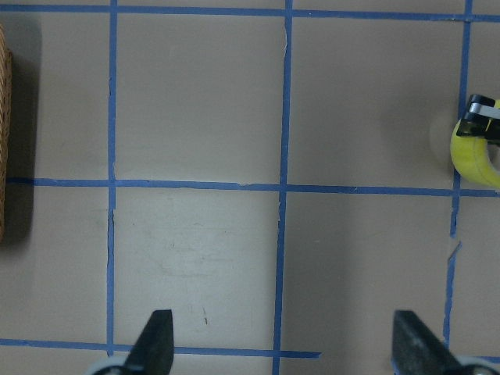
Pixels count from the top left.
### what sideways move puts the gripper in line with the yellow tape roll, in centimeters?
26.7 to the right

### Along the approach direction, how far must the gripper still advance to reach the yellow tape roll, in centimeters?
31.1

